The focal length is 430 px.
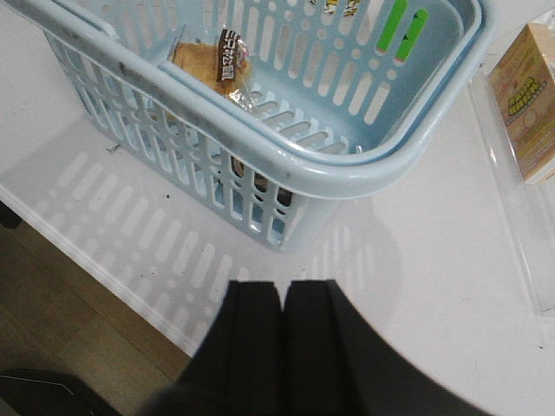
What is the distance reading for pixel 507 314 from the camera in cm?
38.8

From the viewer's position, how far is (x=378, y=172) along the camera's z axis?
0.705ft

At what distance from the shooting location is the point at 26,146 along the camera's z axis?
0.408 meters

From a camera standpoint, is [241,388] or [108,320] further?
[108,320]

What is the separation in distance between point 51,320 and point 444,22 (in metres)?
1.143

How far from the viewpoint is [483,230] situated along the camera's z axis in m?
0.429

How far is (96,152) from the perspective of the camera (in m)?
0.415

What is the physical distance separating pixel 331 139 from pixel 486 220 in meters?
0.176

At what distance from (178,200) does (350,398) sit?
34.6 centimetres

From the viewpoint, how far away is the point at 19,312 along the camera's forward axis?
110.8 cm

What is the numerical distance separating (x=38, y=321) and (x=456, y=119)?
1.093 metres

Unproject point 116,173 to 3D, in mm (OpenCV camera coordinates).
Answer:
(-150, -23, 406)

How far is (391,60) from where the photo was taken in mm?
376

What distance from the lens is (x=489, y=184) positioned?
0.459 m

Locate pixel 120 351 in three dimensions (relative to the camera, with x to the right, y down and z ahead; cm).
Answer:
(-39.3, 39.0, 109.3)

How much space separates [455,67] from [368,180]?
10.8cm

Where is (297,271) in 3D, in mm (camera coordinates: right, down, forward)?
(21, 66, 382)

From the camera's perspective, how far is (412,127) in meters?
0.234

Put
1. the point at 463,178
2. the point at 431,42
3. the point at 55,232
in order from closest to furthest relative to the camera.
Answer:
1. the point at 431,42
2. the point at 55,232
3. the point at 463,178

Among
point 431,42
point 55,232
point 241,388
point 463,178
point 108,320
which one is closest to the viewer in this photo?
point 241,388

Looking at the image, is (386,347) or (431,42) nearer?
(386,347)

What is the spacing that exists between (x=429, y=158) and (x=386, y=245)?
0.405ft

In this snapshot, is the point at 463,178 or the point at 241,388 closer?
the point at 241,388
